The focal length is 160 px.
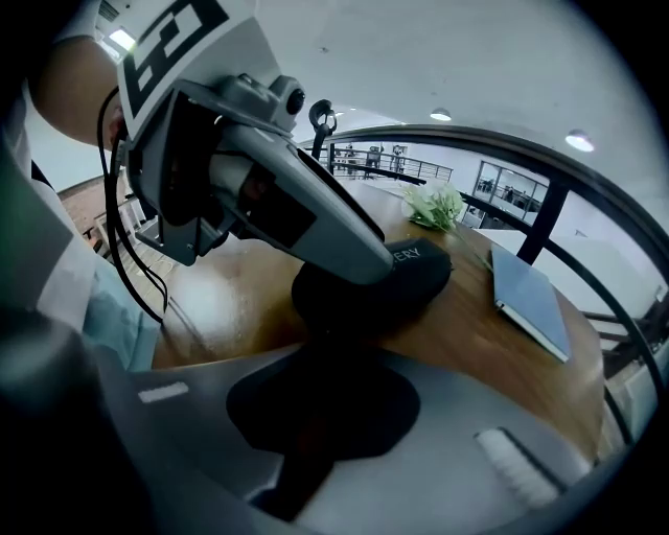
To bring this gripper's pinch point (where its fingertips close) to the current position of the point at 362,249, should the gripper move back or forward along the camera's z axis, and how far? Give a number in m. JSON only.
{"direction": "back", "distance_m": 0.019}

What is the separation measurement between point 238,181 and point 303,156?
0.222 feet

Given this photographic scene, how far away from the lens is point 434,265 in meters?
0.119

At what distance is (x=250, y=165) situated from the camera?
66mm

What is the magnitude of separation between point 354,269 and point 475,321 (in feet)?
0.492

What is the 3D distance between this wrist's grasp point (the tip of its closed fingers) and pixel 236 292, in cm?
10.6

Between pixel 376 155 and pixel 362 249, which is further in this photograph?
pixel 376 155

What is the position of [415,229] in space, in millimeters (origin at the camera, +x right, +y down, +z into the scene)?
(167, -68, 293)

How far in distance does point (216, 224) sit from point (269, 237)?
0.057 meters

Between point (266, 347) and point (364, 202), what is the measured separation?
418mm

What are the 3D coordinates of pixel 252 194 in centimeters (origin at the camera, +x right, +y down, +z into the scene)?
(-4.1, -3.5, 7.2)

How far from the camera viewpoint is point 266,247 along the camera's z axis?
0.221 metres

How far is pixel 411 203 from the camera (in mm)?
289

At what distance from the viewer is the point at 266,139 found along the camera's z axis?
63 millimetres

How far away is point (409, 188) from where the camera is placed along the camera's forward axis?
27.8 centimetres

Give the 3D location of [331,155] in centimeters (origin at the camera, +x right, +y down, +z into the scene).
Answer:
(-0.4, -90.0, 116.6)

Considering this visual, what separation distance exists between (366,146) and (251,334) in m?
5.842

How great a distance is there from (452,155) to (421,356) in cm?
678.8

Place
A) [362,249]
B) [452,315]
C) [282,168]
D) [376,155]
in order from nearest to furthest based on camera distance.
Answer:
1. [282,168]
2. [362,249]
3. [452,315]
4. [376,155]

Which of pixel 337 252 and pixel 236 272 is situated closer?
pixel 337 252

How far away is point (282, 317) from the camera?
5.16 inches

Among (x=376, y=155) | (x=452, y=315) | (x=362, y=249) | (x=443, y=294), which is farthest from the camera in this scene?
(x=376, y=155)

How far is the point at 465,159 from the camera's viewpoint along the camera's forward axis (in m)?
3.783

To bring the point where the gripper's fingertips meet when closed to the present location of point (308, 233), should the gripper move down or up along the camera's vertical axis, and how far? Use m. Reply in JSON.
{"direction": "up", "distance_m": 0.068}

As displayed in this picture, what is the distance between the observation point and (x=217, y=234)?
10.3cm

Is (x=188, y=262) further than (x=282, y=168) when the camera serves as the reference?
Yes

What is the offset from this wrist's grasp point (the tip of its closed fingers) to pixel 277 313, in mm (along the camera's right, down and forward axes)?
(-42, -8, 27)
